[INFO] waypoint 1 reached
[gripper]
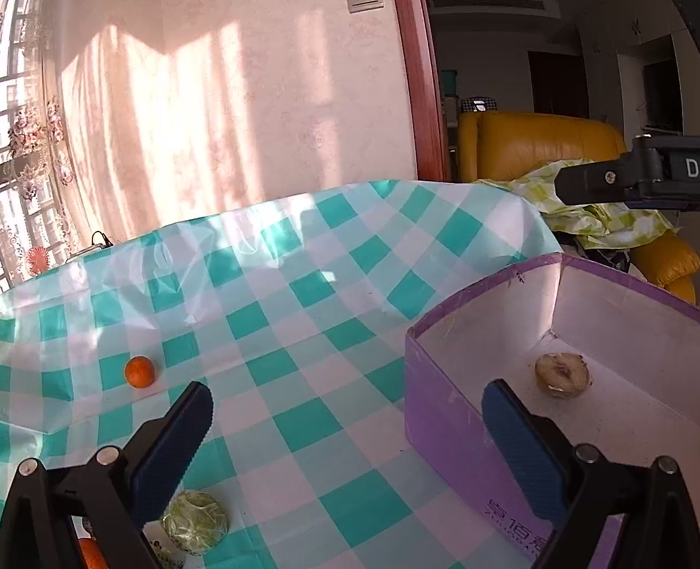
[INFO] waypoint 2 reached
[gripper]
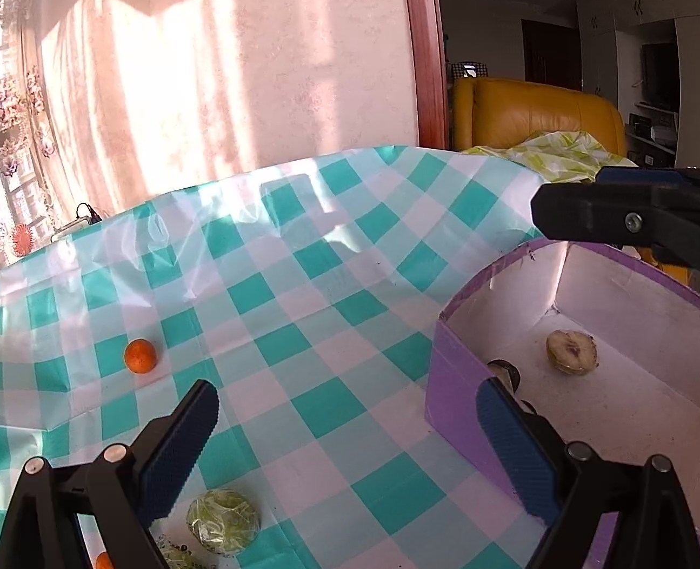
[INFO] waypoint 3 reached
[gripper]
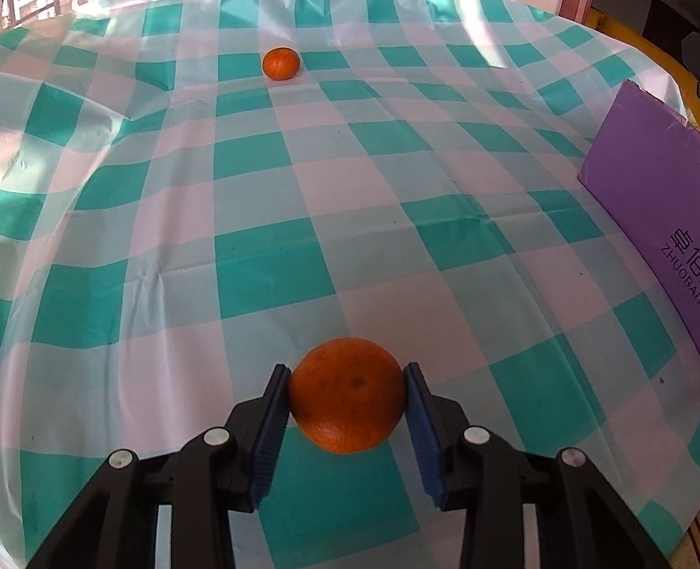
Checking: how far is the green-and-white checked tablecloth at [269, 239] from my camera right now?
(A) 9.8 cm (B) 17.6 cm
B
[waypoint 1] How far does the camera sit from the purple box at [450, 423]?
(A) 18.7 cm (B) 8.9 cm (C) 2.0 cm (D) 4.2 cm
A
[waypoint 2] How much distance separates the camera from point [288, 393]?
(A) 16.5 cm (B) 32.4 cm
B
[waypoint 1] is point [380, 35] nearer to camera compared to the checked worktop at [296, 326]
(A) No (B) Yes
A
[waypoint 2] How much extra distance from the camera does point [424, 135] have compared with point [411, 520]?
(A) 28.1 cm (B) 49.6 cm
B
